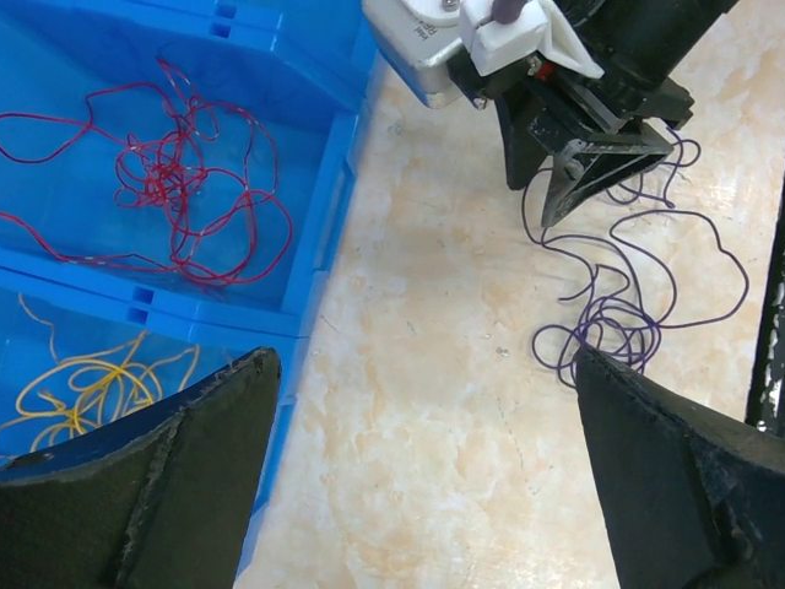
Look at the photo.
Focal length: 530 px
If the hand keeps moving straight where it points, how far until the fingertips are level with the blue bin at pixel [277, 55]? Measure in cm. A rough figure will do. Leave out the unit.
19
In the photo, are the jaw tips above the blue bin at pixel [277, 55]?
no
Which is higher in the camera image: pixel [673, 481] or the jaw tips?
the jaw tips
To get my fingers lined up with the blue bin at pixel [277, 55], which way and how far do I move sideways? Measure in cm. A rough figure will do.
left: 8
